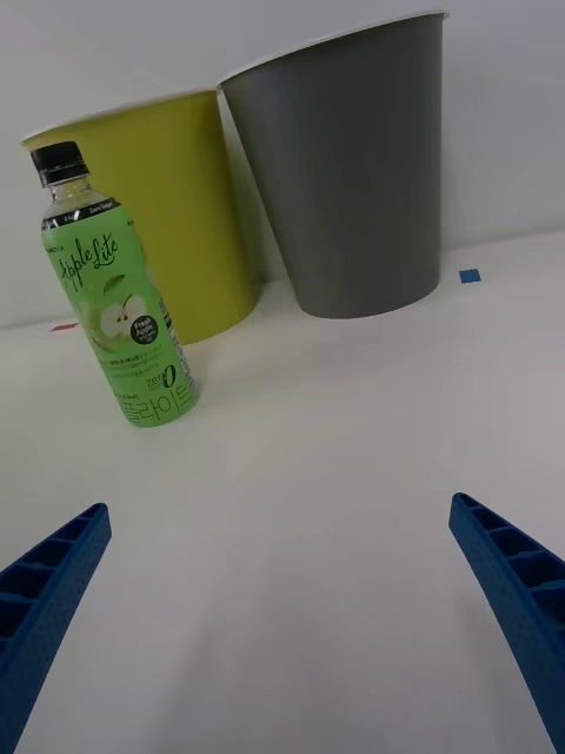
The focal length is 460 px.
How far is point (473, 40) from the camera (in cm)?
46.0
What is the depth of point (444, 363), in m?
0.348
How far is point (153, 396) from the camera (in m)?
0.352
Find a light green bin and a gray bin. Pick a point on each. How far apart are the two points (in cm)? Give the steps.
Light green bin: at (177, 200), depth ≈ 43.9 cm
Gray bin: at (354, 177), depth ≈ 38.9 cm
Offset across the image ≈ 16.2 cm
Depth offset = 43.9 - 38.9 = 5.0 cm
Total distance = √(offset across the image² + depth offset²) = √(16.2² + 5.0²) = 17.0 cm
